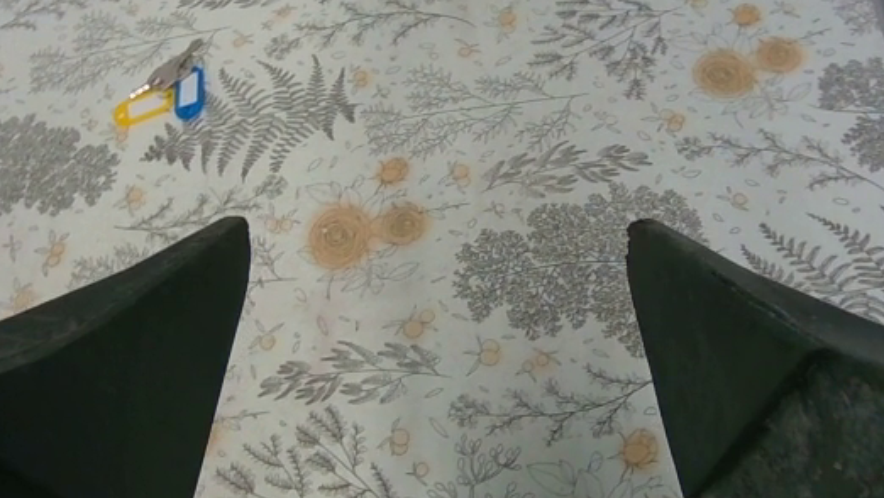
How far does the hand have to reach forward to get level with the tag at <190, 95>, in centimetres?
It's 26.5 cm.
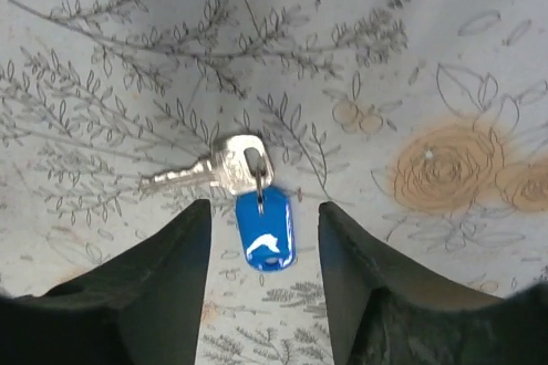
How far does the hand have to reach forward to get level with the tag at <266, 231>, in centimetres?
It's 0.5 cm.
